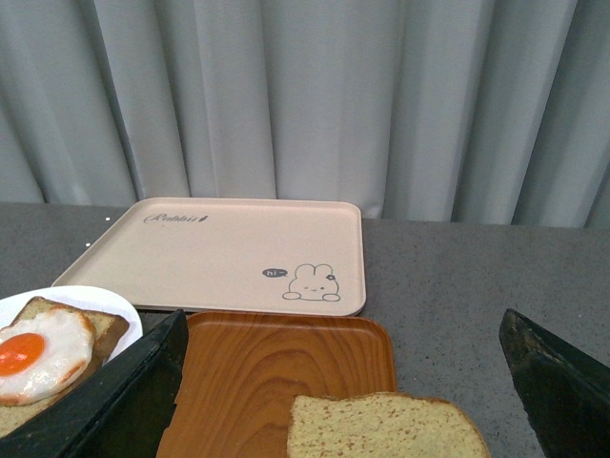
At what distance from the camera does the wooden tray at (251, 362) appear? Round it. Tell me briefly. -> 0.37 m or so.
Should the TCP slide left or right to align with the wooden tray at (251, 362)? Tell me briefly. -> Confirmed: left.
